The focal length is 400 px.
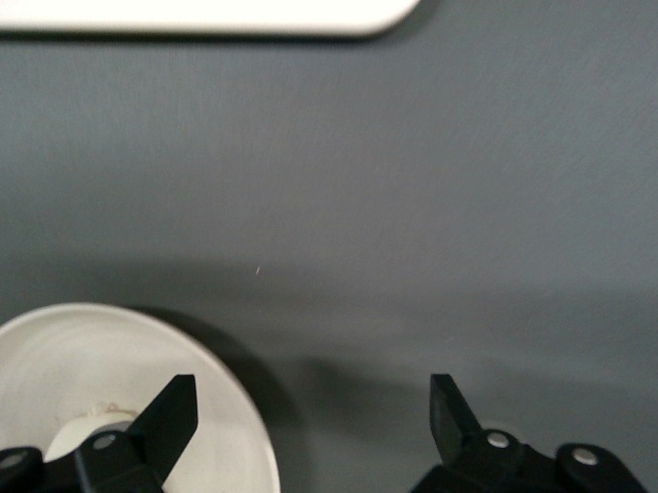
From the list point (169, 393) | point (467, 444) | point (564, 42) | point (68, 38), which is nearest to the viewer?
point (467, 444)

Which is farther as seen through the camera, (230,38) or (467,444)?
(230,38)

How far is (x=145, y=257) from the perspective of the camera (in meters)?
0.226

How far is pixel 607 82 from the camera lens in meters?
0.184

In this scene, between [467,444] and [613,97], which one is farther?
[613,97]

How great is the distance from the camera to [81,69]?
215 mm

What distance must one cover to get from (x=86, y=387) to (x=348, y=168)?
0.657ft

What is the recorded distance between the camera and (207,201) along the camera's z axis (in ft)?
0.712

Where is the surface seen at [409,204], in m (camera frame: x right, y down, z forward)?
(0.040, -0.022, 0.203)

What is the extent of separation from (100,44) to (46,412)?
0.216 m

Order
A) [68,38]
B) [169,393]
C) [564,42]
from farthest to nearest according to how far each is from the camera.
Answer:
[68,38]
[564,42]
[169,393]

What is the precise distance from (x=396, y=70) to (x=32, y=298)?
249 millimetres

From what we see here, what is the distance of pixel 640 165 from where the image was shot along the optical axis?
7.36 inches

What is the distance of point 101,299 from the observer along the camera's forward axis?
23.4 centimetres

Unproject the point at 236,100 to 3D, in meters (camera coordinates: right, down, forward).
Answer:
(-0.049, -0.077, 0.207)

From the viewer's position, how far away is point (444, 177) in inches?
7.84

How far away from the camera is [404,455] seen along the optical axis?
0.223 metres

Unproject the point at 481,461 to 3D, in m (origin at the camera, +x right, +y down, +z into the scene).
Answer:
(0.036, 0.052, 0.095)

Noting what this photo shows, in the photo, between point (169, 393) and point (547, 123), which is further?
point (547, 123)

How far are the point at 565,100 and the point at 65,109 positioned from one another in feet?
0.859

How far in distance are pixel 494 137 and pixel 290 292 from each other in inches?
5.15

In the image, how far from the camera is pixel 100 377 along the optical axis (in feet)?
0.764

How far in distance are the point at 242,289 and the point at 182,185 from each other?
6.6 centimetres
